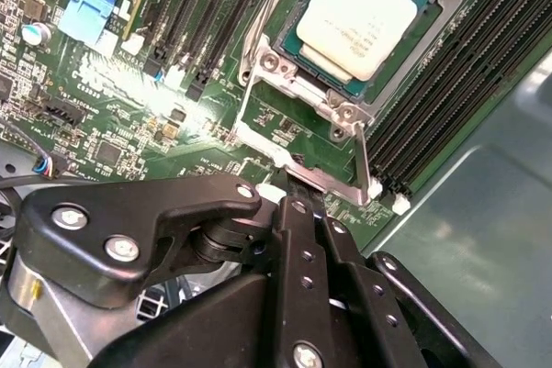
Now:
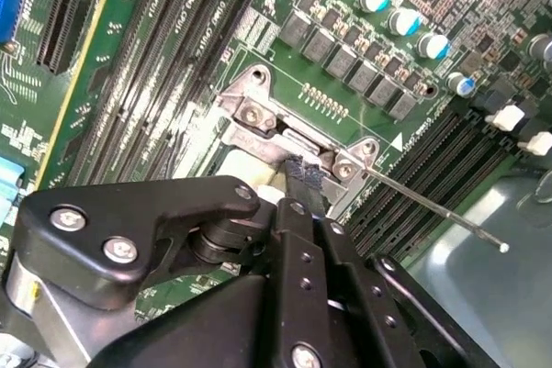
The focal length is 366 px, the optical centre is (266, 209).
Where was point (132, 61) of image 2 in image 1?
out of view
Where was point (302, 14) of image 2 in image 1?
out of view
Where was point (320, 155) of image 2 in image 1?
out of view
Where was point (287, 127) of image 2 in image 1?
out of view
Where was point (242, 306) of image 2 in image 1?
on the gripper
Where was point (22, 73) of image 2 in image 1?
out of view
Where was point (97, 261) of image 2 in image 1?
on the gripper
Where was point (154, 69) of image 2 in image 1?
out of view
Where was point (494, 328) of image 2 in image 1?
out of view
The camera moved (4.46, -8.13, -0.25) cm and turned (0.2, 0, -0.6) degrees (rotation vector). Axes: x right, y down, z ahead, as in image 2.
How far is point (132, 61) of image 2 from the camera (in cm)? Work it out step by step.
Match in image 1: out of view, so can't triangulate
Depth by eye ≈ 13.4 cm
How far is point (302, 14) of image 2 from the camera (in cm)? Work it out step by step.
Match in image 1: out of view, so can't triangulate
Depth by eye ≈ 12.8 cm
